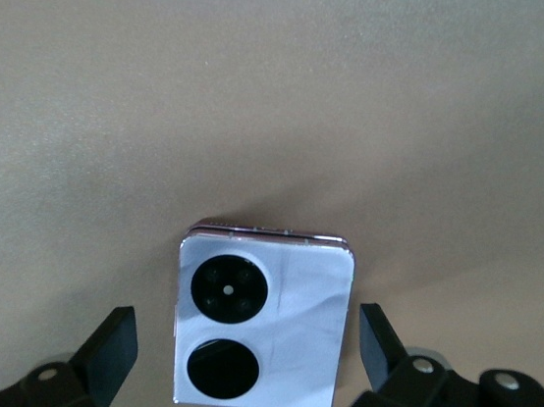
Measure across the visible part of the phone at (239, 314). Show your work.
Real size ≈ 7.1 cm
Endpoints: (175, 310), (345, 321)
Size in pixels = √((345 − 175)² + (321 − 310)²) = 170 px
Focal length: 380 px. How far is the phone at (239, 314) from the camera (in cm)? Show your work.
Distance from the camera = focal length × real size / size in pixels = 380 × 7.1 / 170 = 15.9 cm
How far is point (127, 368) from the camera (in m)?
0.14
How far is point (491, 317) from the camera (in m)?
0.18
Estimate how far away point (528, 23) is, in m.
0.15
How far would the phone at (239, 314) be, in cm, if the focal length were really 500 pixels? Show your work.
Distance from the camera = focal length × real size / size in pixels = 500 × 7.1 / 170 = 20.9 cm
